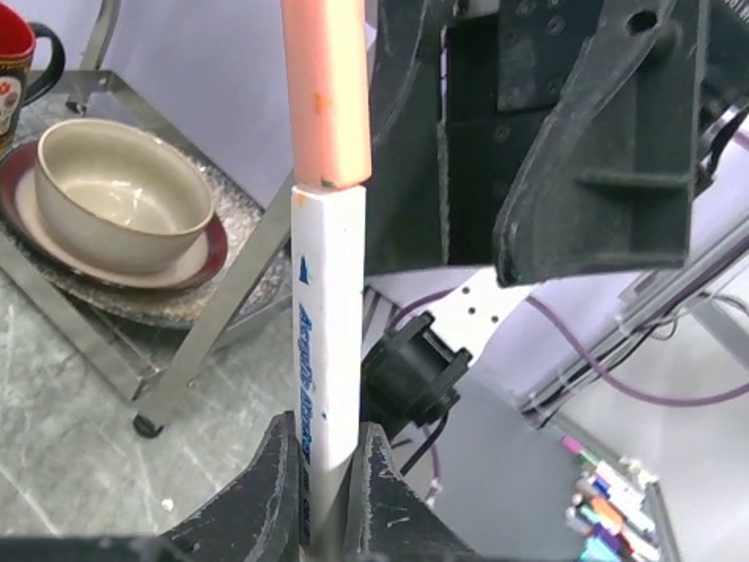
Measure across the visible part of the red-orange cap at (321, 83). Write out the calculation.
Physical size ≈ 1.2 cm
Edges: (288, 86), (368, 81)
Size in the image = √((368 − 288)² + (86 − 81)²) = 80 px
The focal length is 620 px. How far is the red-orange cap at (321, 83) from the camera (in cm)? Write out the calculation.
Depth = focal length × physical size / size in the image = 620 × 1.2 / 80 = 9.3 cm
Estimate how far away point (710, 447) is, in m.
1.013
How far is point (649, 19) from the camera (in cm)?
15.5
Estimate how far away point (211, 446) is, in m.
0.520
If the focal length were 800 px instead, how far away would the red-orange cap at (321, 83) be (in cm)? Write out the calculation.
Depth = focal length × physical size / size in the image = 800 × 1.2 / 80 = 12.0 cm
